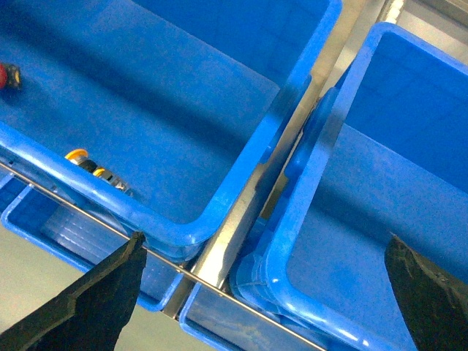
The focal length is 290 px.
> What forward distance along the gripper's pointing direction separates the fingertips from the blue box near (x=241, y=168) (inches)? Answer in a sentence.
To be level with the blue box near (x=241, y=168), the gripper must still advance 4.4 inches.
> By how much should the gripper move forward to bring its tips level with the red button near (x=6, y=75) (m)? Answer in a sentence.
Along where the gripper points, the separation between its tips and the red button near (x=6, y=75) is 0.302 meters.
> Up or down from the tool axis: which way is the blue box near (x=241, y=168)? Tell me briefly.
Move down.
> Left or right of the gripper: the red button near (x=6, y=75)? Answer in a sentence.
Horizontally, the red button near (x=6, y=75) is offset from the gripper to the left.
